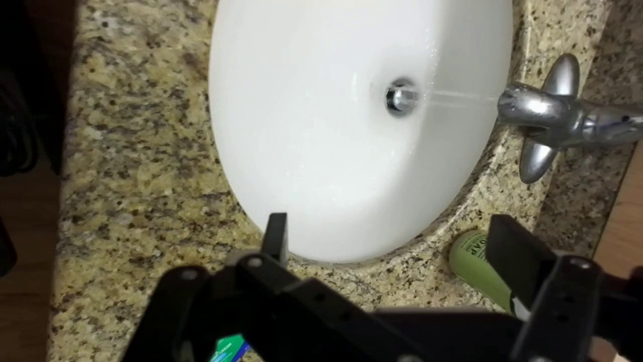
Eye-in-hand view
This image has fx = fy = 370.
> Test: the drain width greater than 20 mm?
Yes
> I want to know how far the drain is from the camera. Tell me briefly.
The drain has a depth from the camera of 557 mm.
